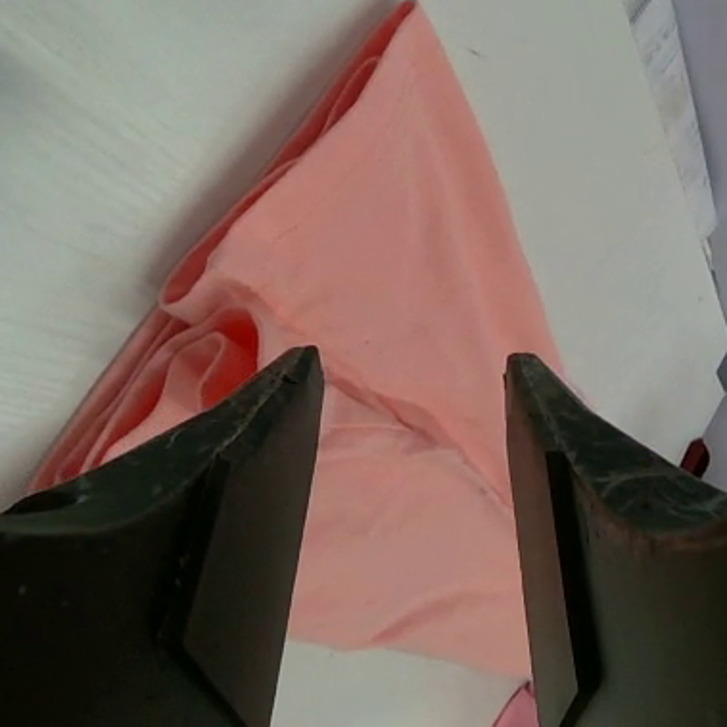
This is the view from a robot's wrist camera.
left/right shift for the pink cloth at 373,250 - left 0.018 m
gripper advance to level with the pink cloth at 373,250 - 0.096 m
